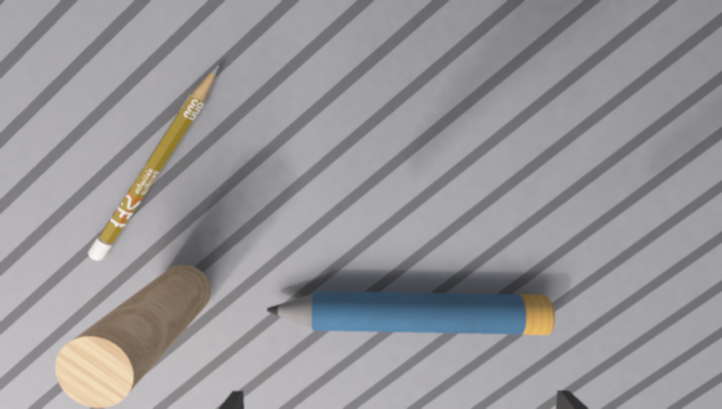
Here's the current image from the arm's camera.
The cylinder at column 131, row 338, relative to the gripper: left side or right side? Left
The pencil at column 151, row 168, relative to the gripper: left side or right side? Left
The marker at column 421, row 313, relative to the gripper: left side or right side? Right
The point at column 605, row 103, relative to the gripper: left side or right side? Right
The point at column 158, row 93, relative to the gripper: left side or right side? Left
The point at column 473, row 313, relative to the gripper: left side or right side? Right
